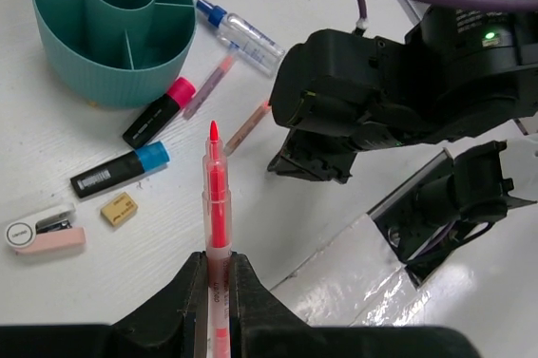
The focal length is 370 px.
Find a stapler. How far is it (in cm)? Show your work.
Location: (47, 230)
Edges: (40, 212), (48, 251)
Size in the image = √((48 - 40)² + (251 - 212)²) = 40 px
Real size ≈ 3.7 cm
Distance = focal length · real size / size in the image = 370 · 3.7 / 40 = 34.2 cm
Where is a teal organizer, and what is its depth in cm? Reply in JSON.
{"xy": [116, 44], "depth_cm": 35.1}
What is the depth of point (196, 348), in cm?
8.6
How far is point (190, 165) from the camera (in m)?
0.433
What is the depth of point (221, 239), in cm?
13.0
